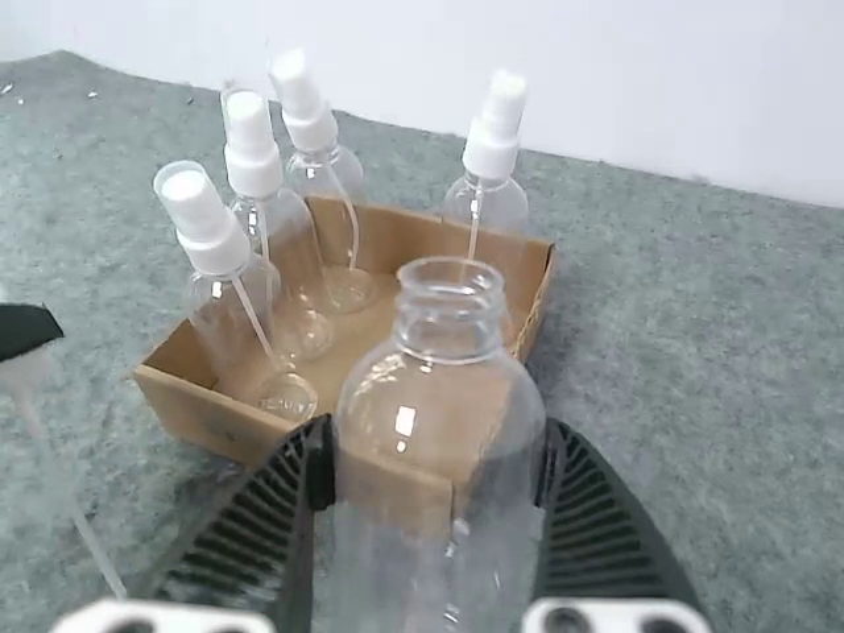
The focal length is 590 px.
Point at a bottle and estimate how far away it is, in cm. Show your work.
Location: (450, 449)
Endpoints: (335, 443), (540, 446)
Span in the image = sqrt((540 - 335)^2 + (446 - 443)^2) = 205 px
True span ≈ 4.1 cm
Depth = focal length * true span / span in the image = 590 * 4.1 / 205 = 11.8 cm
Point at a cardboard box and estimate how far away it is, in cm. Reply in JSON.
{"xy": [177, 381], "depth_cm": 25.9}
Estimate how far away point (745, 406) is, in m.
0.303
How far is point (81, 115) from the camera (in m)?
0.544
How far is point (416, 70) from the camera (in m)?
0.480
